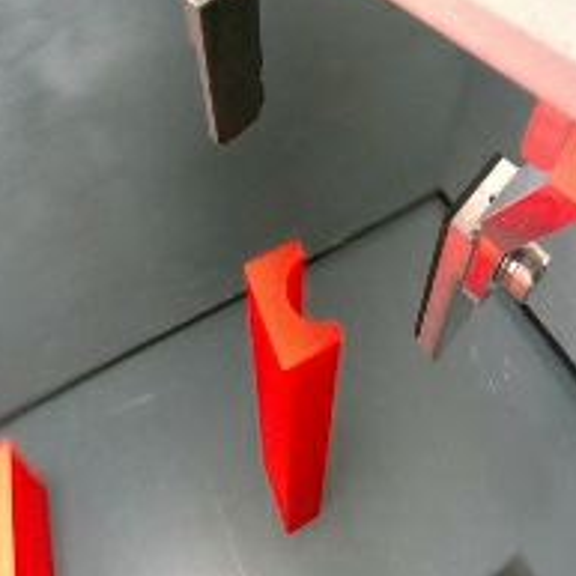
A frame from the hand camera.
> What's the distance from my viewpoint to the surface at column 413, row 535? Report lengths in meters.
Estimated at 0.276 meters.
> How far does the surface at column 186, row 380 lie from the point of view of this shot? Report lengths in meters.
Maybe 0.324 meters.
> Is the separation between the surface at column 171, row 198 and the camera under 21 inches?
yes
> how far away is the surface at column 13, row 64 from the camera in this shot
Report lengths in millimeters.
I'd say 284 millimeters.
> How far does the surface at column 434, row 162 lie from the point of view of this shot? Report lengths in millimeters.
Estimated at 395 millimeters.
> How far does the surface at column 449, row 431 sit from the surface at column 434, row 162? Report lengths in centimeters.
17.7 centimeters or so.
